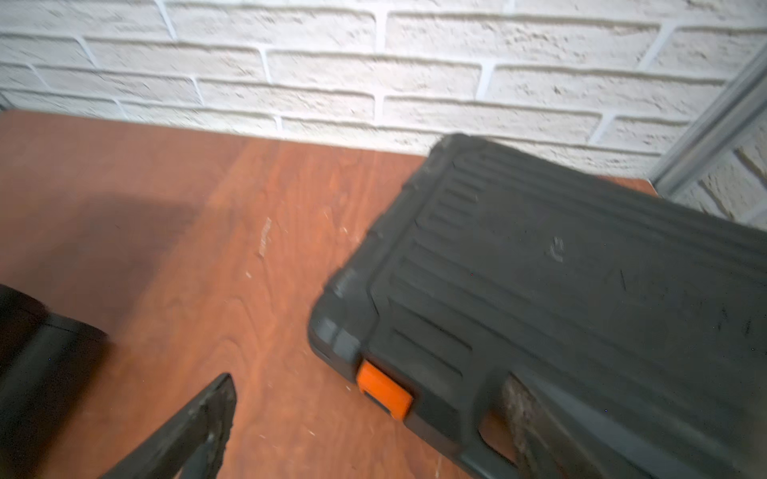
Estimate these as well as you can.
Query: How far is it, along the gripper's heading, from the fingertips to the tool case at x=525, y=270?
(A) 5.2cm (B) 21.6cm (C) 10.6cm
Result: (C) 10.6cm
Query: The tool case at x=525, y=270 left of the gripper?
(A) No (B) Yes
Result: (A) No
